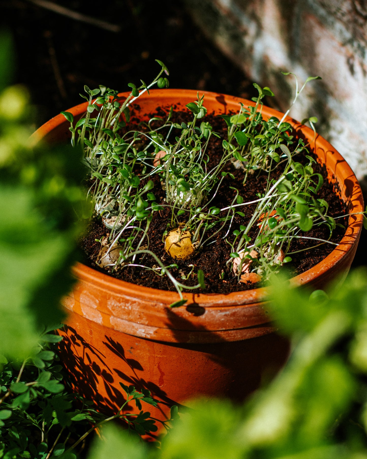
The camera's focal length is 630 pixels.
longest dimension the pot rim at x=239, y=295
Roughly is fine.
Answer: 0.22 m
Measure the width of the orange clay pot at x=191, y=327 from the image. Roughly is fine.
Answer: 0.23 m
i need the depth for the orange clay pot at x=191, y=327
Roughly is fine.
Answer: 0.39 m
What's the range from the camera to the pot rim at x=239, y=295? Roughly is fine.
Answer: 0.39 m
